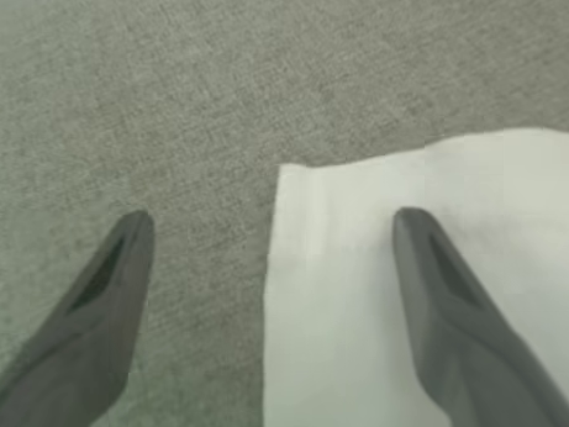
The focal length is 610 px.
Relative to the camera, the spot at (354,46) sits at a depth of 0.134 m.
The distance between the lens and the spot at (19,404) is 0.070 m.
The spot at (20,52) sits 0.141 m from the camera.
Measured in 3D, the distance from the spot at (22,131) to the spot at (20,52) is 0.025 m.
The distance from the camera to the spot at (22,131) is 0.128 m.
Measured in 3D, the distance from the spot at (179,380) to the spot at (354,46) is 0.081 m.
